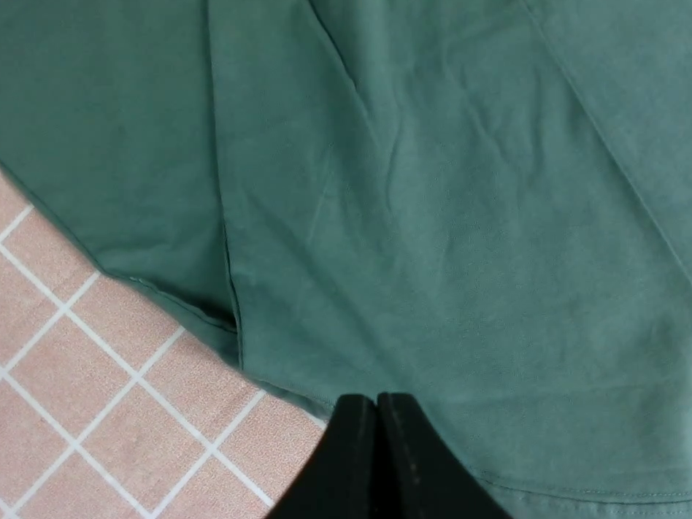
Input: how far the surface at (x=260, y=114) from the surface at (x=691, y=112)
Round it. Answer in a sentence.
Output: The real-world distance between the surface at (x=260, y=114) and the surface at (x=691, y=112) is approximately 21 cm.
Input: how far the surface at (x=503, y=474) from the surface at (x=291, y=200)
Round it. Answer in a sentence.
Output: The real-world distance between the surface at (x=503, y=474) and the surface at (x=291, y=200) is approximately 16 cm.
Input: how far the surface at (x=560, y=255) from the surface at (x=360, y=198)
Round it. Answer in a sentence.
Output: The real-world distance between the surface at (x=560, y=255) and the surface at (x=360, y=198) is approximately 10 cm.
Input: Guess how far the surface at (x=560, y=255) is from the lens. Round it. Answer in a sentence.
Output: From the lens, the surface at (x=560, y=255) is about 31 cm away.
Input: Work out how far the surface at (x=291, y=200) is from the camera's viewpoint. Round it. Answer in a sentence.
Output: The camera is separated from the surface at (x=291, y=200) by 32 cm.
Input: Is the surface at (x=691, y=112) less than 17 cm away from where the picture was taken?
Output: Nope.
